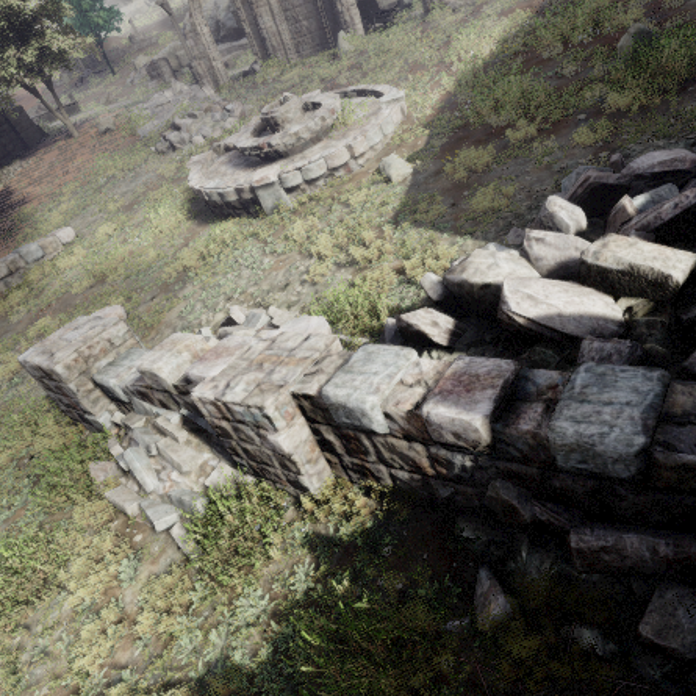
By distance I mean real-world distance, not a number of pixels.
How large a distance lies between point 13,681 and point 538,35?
16.0 metres

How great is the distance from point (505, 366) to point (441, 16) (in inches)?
768

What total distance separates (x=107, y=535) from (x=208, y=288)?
585cm

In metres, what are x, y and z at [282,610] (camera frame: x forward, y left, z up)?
(4.96, 0.67, -2.73)

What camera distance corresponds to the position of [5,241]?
837 inches

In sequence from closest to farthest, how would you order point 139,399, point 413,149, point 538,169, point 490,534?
point 490,534 < point 139,399 < point 538,169 < point 413,149

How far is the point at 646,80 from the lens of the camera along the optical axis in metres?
9.03

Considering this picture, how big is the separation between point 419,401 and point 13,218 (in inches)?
961

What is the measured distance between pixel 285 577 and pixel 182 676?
4.58 ft

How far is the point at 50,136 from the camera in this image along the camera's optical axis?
31703 millimetres

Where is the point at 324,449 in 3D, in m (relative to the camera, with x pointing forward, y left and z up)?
(5.65, 0.24, -1.19)

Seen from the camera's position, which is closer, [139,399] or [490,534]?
[490,534]

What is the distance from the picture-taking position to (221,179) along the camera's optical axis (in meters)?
14.3

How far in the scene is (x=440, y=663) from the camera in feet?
12.7

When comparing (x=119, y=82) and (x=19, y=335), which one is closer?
(x=19, y=335)

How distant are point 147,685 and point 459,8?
22.3 meters

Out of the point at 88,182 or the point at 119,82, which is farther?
the point at 119,82

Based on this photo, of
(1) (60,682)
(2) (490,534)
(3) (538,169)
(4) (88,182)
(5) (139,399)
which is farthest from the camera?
(4) (88,182)

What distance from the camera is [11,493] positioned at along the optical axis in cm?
890

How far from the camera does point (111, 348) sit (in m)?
8.66

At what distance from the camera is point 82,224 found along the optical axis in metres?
19.1

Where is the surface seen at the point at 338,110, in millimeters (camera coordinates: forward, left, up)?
(13994, 138, 6063)

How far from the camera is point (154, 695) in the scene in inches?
196
